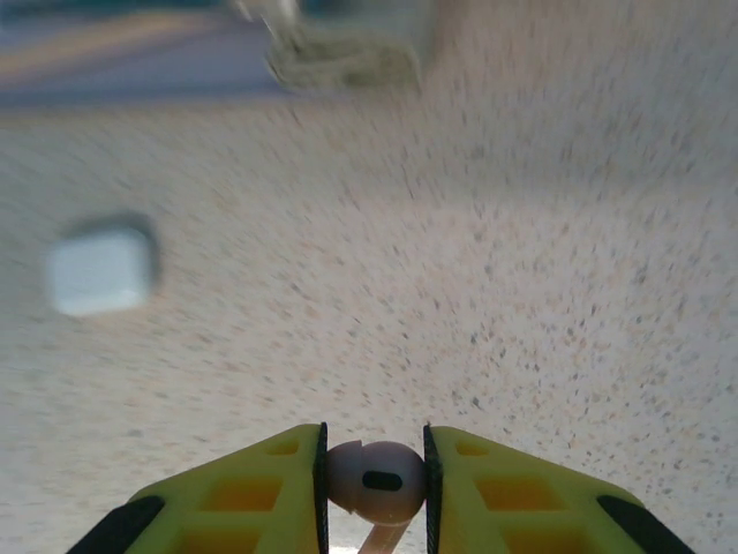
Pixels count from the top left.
Operator: To get the blurred white case seen at x=102, y=271 out of the picture by the shortest sideways route, do I slide it right or left?
Robot: left
Operator: Suppose the image is cut in two down the middle and only the right piece is saved. Is the blurred white case seen at x=102, y=271 in the saved piece?
Robot: no
